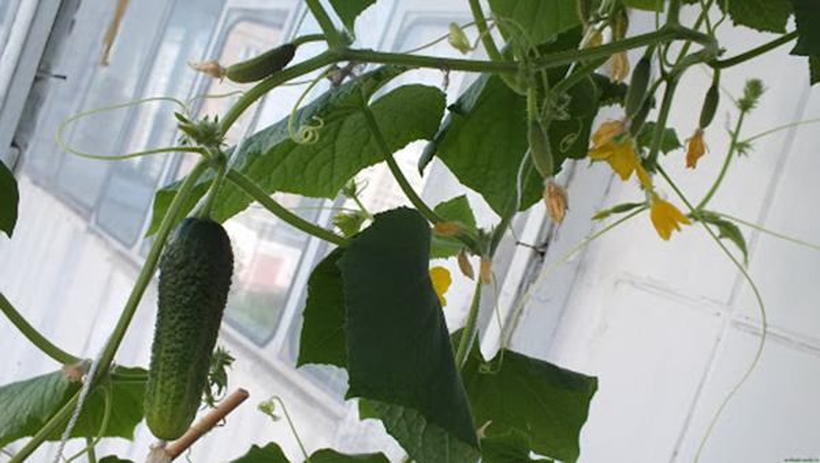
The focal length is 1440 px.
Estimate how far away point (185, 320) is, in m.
0.670
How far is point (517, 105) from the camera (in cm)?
90.8
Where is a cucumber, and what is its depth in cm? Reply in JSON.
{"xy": [186, 324], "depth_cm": 67.0}
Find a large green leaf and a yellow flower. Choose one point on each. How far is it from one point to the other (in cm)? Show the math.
Large green leaf: pixel (330, 146), depth ≈ 89.7 cm
Yellow flower: pixel (622, 160), depth ≈ 83.3 cm
Difference across the image ≈ 17.3 cm
Depth difference = 89.7 - 83.3 = 6.4 cm
Total distance = √(difference across the image² + depth difference²) = √(17.3² + 6.4²) = 18.4 cm
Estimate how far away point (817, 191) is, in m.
1.029
